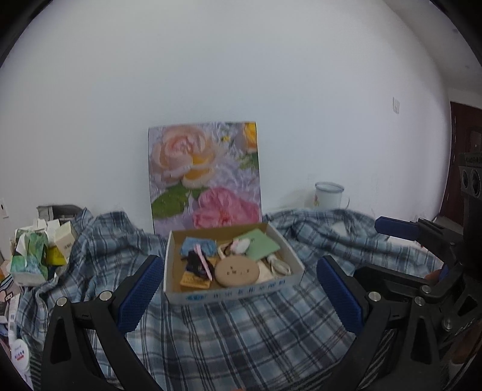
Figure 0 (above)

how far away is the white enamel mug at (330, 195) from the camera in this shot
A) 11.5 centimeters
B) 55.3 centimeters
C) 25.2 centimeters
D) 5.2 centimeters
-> B
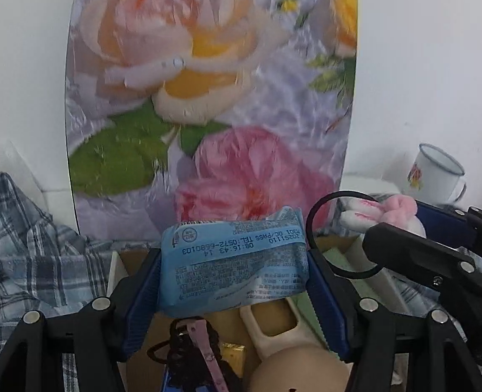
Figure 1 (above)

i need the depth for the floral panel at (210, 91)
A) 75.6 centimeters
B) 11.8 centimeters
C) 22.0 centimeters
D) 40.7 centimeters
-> C
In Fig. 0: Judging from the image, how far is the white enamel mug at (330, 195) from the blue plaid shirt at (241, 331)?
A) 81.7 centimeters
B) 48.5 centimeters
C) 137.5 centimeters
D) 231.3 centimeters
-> B
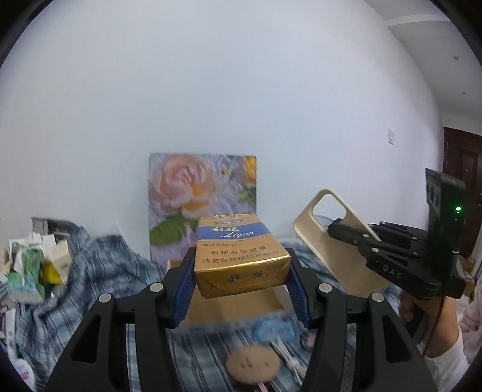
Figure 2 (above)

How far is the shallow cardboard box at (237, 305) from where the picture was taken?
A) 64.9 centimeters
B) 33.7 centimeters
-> B
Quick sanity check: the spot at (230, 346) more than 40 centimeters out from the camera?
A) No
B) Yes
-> A
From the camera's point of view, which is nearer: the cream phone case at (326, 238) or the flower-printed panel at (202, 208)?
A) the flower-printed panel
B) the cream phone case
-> B
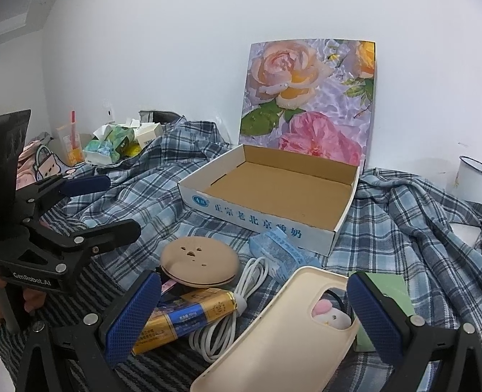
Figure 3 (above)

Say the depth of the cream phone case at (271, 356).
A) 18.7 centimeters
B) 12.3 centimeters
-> B
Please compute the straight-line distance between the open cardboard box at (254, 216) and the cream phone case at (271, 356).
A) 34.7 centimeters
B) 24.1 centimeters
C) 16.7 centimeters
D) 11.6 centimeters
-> C
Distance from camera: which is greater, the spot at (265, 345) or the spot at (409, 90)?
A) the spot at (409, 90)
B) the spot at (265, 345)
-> A
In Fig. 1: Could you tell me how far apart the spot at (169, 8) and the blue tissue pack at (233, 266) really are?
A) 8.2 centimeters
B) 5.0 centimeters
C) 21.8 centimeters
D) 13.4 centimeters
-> C
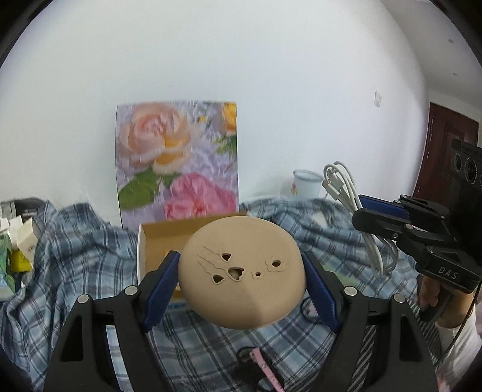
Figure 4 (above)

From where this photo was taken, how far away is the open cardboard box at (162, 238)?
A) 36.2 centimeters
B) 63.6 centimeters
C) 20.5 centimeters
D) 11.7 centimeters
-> A
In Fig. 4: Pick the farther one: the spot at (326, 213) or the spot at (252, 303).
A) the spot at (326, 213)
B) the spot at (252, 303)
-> A
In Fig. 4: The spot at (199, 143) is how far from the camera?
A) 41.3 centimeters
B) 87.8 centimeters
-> A
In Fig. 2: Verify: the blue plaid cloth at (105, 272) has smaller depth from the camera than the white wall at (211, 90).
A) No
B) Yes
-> B
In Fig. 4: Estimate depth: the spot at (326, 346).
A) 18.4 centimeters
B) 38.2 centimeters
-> A
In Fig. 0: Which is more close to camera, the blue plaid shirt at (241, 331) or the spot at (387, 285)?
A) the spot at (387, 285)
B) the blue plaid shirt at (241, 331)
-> A
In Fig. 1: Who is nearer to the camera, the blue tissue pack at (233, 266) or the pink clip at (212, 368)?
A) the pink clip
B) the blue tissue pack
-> B
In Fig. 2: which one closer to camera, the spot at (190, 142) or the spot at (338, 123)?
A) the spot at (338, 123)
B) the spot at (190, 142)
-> B
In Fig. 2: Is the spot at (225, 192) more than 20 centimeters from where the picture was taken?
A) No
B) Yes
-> B
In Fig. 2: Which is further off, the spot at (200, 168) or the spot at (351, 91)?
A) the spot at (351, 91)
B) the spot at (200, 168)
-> A
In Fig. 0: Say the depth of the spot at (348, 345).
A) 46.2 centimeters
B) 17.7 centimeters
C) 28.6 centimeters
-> B
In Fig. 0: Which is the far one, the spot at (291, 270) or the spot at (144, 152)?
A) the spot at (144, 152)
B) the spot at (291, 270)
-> A
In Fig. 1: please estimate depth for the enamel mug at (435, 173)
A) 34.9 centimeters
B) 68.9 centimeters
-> A
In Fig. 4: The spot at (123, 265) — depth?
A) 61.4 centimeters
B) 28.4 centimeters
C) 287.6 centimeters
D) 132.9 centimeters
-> B
